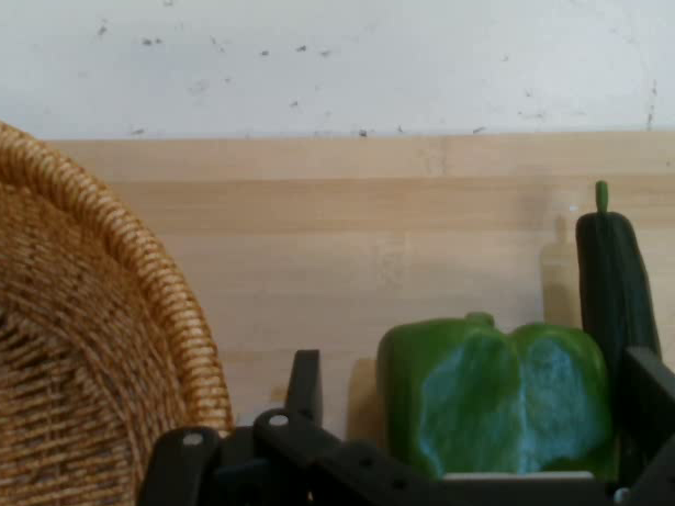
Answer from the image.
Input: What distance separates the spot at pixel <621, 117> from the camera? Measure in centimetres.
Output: It's about 29.1 cm away.
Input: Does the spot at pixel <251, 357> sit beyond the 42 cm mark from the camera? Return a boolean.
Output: False
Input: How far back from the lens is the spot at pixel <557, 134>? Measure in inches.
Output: The camera is 11.4 in from the spot at pixel <557, 134>.
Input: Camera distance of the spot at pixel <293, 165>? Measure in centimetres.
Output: Its depth is about 28.4 cm.
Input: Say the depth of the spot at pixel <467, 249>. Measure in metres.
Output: It's 0.269 m away.
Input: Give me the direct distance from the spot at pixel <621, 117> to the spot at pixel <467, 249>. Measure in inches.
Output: Roughly 3.7 in in a straight line.
